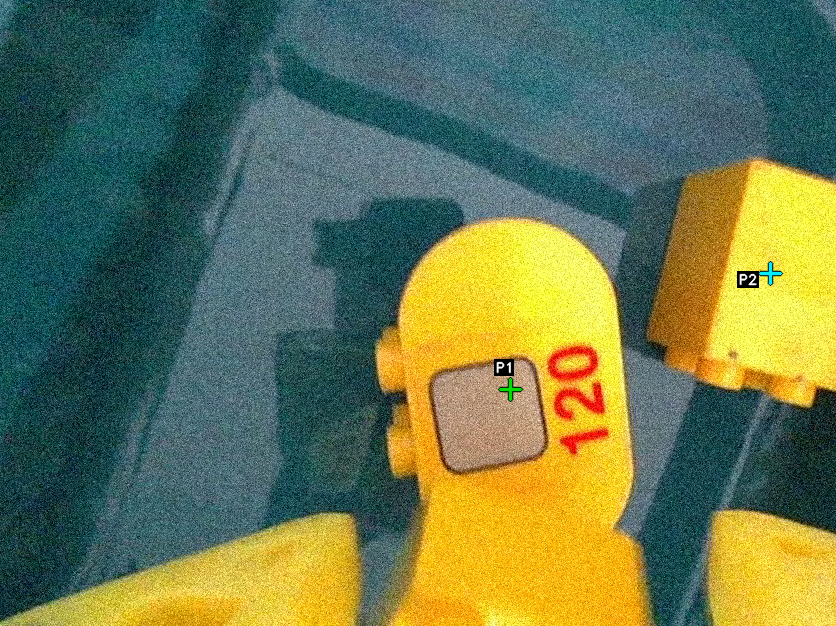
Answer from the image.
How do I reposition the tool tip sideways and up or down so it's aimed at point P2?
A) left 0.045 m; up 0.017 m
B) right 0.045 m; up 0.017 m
B) right 0.045 m; up 0.017 m

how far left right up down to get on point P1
left 0.003 m; up 0.004 m

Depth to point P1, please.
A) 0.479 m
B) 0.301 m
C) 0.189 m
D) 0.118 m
D) 0.118 m

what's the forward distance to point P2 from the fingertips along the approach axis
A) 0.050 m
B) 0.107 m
A) 0.050 m

